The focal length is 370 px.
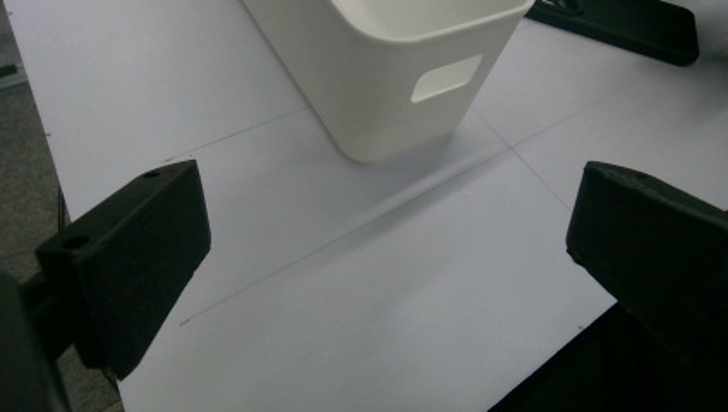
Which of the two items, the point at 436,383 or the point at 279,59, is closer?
the point at 436,383

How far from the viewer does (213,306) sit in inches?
6.97

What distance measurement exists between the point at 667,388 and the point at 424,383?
120 mm

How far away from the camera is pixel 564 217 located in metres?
0.226

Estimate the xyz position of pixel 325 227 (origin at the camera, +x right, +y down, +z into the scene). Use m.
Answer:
(-0.021, 0.012, 0.205)

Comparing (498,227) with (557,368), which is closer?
(557,368)

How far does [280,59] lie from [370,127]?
0.108 metres

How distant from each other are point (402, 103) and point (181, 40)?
0.184 meters

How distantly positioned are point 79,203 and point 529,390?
246 millimetres

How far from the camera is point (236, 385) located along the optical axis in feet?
0.530

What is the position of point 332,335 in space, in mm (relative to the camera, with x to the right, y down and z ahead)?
(-15, 61, 177)

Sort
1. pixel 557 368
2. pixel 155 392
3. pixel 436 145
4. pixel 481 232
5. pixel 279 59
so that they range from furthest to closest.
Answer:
pixel 279 59 → pixel 436 145 → pixel 481 232 → pixel 557 368 → pixel 155 392

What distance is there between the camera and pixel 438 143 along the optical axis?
244 mm

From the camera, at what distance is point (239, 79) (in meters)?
0.252

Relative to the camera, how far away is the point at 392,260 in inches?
7.85

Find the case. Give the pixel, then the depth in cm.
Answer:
(634, 26), 32.7 cm

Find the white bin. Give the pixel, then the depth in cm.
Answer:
(404,69), 15.9 cm

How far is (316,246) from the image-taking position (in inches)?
7.82

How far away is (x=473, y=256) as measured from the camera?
20.6 cm
